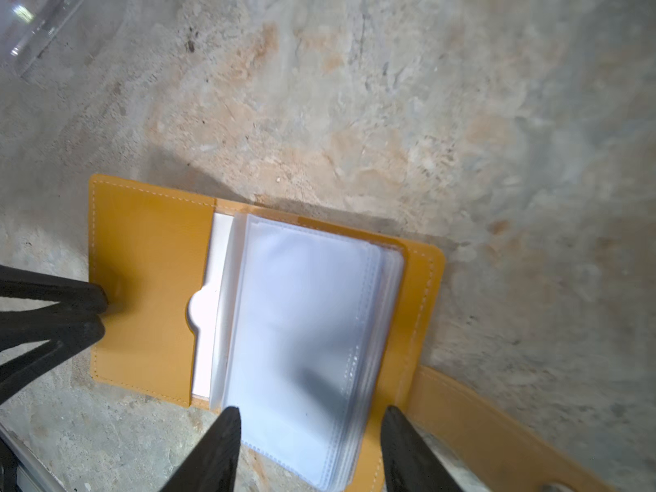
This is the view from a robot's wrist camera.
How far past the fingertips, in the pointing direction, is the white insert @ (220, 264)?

52 mm

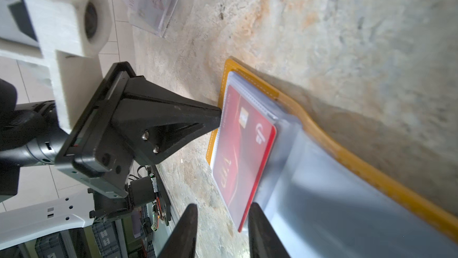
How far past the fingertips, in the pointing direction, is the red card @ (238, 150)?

36 mm

